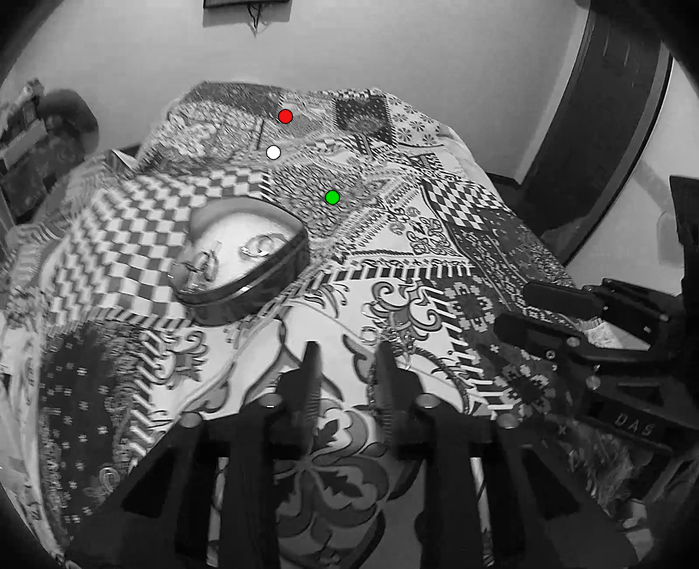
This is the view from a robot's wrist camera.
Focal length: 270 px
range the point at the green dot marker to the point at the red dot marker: 0.42 m.
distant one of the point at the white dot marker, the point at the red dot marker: The point at the red dot marker.
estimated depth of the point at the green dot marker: 0.27 m.
